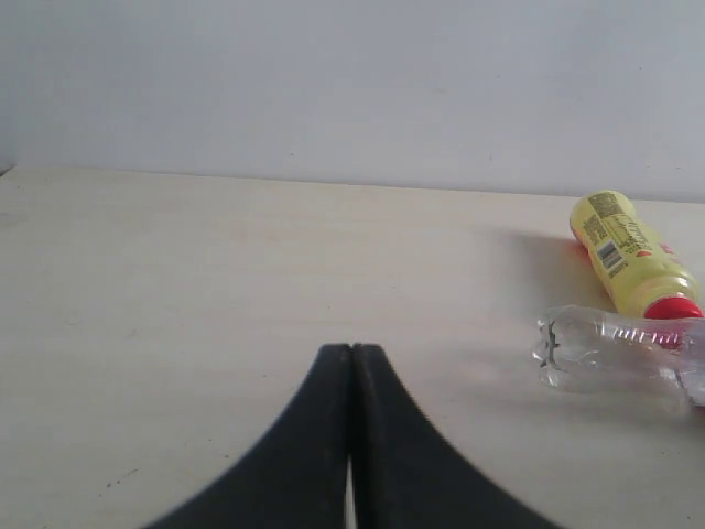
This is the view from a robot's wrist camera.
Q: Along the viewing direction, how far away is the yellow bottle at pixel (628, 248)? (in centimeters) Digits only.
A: 48.9
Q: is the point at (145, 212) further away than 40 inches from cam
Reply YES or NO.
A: NO
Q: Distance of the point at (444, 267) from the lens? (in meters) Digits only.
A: 0.537
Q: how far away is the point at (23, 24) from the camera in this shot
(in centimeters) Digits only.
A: 58.9
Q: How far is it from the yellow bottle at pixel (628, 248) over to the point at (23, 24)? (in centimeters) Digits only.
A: 65.3
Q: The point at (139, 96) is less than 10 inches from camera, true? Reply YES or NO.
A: NO
